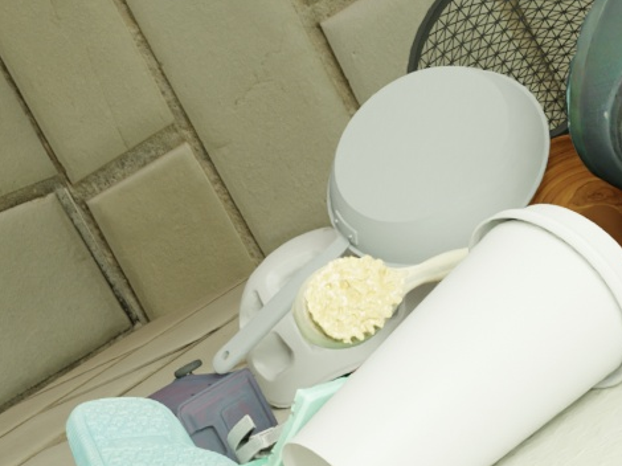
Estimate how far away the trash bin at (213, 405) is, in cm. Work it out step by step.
Endpoints: (182, 366), (266, 452)
Actual size: about 10.9 cm
Size in pixels = sqrt((266 - 182)^2 + (452 - 366)^2) = 120 px
Focal length: about 1210 px
Distance = focal length * actual size / size in pixels = 1210 * 10.9 / 120 = 109.9 cm
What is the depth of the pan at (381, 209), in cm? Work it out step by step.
Endpoints: (215, 355), (538, 183)
Actual size: about 30.8 cm
Size in pixels = sqrt((538 - 215)^2 + (355 - 183)^2) = 366 px
Distance = focal length * actual size / size in pixels = 1210 * 30.8 / 366 = 101.8 cm
